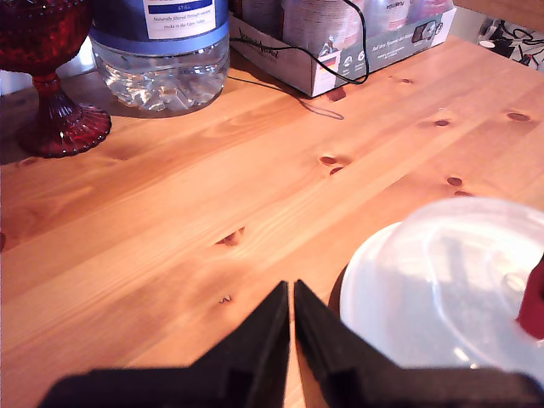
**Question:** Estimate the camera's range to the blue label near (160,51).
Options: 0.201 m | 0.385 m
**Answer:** 0.385 m

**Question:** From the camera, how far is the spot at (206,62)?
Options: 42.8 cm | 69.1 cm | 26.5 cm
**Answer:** 42.8 cm

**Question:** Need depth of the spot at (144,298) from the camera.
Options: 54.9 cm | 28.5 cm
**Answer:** 28.5 cm

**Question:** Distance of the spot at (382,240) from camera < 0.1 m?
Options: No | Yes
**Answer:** No

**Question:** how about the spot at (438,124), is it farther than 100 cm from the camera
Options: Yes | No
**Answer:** No

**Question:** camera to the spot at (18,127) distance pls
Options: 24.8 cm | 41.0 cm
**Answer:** 41.0 cm

